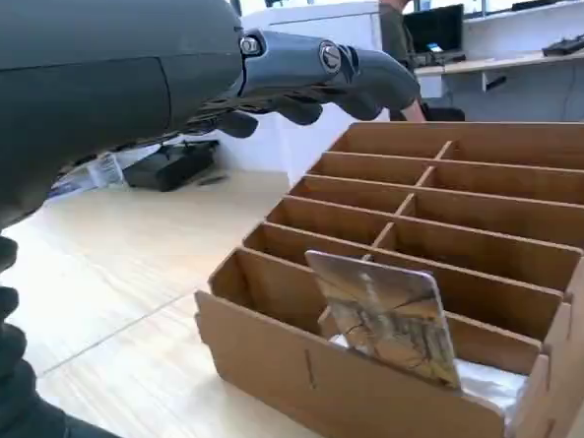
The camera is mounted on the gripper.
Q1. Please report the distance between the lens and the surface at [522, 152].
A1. 24.3 cm

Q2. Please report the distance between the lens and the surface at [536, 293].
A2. 17.0 cm

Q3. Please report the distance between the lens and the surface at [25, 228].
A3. 76.0 cm

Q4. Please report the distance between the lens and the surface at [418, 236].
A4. 23.4 cm

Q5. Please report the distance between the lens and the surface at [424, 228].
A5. 23.0 cm

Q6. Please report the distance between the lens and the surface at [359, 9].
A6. 53.3 cm

